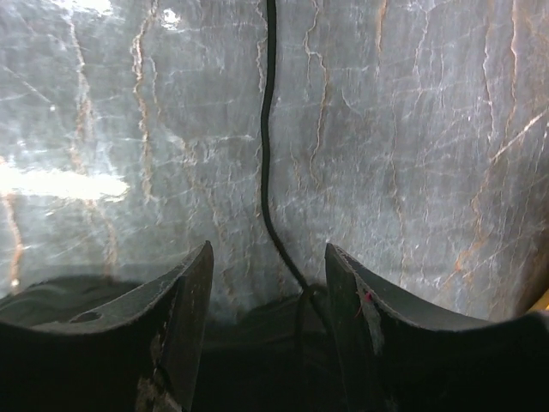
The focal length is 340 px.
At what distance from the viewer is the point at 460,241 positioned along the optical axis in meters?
0.242

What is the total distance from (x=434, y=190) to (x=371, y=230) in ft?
0.168

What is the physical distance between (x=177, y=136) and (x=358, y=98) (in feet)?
0.328

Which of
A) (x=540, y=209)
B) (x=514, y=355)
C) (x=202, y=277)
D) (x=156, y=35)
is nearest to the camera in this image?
(x=514, y=355)

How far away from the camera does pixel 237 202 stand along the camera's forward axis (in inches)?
7.24

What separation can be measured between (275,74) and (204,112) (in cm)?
4.1

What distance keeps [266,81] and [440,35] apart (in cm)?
10.6

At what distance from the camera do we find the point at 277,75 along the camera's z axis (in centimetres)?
17.0

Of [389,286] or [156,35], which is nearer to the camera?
[389,286]

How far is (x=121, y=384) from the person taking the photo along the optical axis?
0.203 ft

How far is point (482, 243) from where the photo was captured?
0.250 metres

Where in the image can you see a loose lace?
[265, 138]

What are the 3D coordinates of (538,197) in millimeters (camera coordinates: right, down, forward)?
(202, -7, 252)

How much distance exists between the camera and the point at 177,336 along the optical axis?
3.73 inches

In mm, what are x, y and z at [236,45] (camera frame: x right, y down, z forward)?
(-17, -77, 160)

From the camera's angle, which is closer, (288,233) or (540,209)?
(288,233)

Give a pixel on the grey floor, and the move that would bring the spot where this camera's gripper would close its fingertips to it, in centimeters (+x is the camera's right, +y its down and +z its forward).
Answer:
(412, 129), offset (8.6, -6.8, 5.3)

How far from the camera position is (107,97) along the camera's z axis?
15.1 cm

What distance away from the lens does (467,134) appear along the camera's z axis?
0.215 metres
